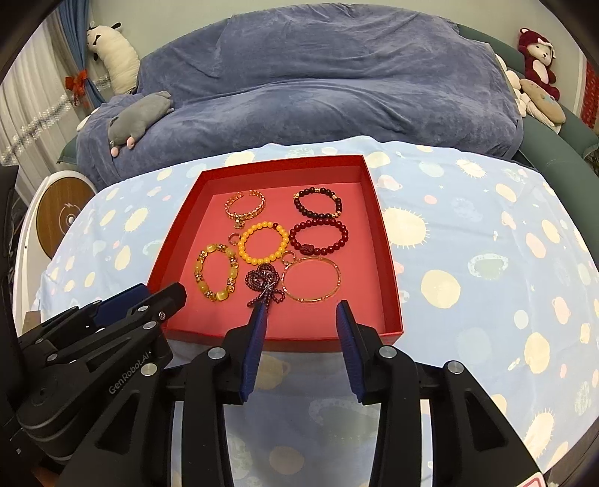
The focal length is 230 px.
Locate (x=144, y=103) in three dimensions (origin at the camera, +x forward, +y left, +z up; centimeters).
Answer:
(81.7, 81.9, 78.0)

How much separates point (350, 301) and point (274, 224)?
0.134m

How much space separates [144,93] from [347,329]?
1793 mm

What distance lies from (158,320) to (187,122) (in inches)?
38.95

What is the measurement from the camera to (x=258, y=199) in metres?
0.328

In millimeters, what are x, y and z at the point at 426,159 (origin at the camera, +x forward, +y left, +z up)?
(347, -224, 165)

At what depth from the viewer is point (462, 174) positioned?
317mm

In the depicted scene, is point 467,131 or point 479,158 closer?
point 479,158

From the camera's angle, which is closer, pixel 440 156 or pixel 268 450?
pixel 268 450

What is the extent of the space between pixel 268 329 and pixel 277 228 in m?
0.125

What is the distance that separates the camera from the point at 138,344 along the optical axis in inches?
2.75

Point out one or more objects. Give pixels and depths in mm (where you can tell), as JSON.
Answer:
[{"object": "thin gold bangle", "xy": [311, 279]}, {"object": "red tray", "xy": [374, 210], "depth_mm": 239}]

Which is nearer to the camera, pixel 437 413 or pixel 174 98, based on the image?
pixel 437 413

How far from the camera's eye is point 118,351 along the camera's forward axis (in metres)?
0.061

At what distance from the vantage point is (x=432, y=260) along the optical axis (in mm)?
231

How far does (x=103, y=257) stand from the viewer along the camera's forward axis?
31.1 centimetres

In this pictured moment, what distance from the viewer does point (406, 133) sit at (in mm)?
709

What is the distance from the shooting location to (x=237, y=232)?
294 mm
